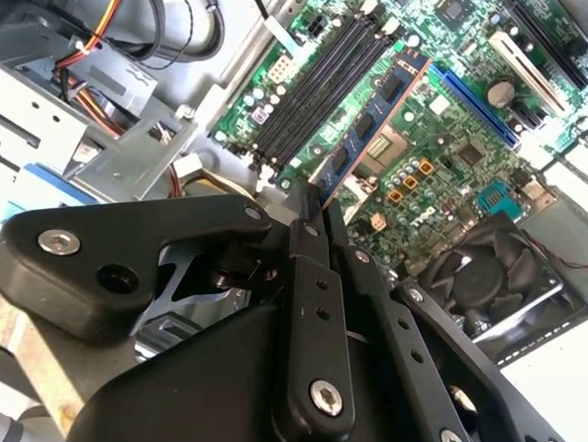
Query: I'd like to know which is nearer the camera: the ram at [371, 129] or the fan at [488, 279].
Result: In the comparison between the ram at [371, 129] and the fan at [488, 279], the closer to the camera is the ram.
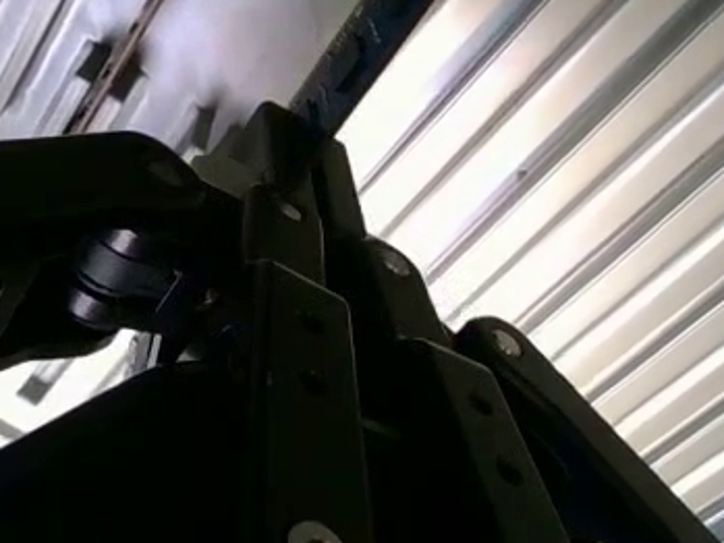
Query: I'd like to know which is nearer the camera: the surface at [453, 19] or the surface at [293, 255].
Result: In the comparison between the surface at [453, 19] and the surface at [293, 255], the closer to the camera is the surface at [293, 255].
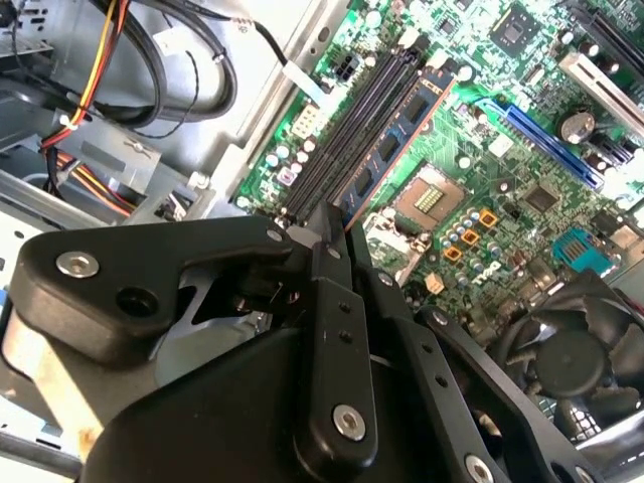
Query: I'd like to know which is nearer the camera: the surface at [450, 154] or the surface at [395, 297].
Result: In the comparison between the surface at [450, 154] and the surface at [395, 297], the closer to the camera is the surface at [395, 297].
